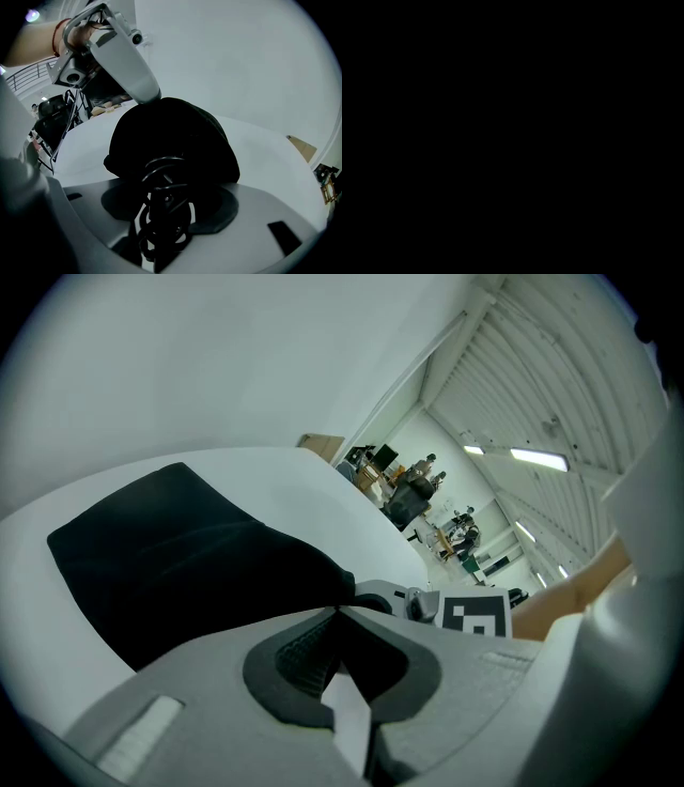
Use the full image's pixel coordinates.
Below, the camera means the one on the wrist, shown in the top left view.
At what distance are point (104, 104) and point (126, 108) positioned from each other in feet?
1.720

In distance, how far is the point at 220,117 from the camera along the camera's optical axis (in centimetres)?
33.4

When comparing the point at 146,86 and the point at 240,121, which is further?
the point at 240,121

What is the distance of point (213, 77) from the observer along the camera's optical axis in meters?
0.356

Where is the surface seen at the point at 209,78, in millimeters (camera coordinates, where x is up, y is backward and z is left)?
(313, -370, -221)

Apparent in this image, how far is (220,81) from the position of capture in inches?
13.77

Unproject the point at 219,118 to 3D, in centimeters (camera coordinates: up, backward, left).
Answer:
(7.1, -31.9, -21.9)

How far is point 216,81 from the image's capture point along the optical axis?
1.183 feet

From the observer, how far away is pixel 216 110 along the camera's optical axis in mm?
447

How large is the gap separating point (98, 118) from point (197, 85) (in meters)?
0.680

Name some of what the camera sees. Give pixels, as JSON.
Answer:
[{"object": "black hair dryer", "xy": [165, 211]}]

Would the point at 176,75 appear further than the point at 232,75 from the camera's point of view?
Yes

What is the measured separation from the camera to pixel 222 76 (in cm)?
33.2

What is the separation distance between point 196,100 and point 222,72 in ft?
0.724

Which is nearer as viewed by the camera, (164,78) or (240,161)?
(240,161)

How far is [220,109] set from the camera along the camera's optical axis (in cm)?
43.0

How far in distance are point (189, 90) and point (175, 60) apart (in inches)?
8.25

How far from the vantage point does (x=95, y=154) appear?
0.564 feet
